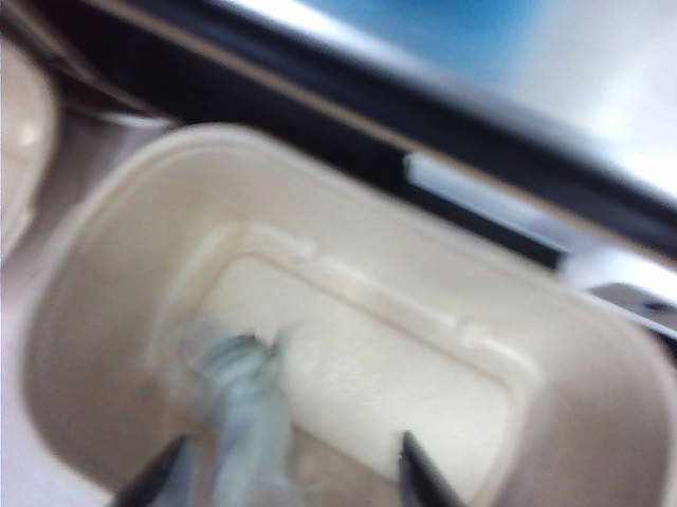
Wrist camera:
fingertip approach distance the blue doll @ x=245, y=424 - 2.3 inches
the blue doll @ x=245, y=424 left-right relation to gripper - left
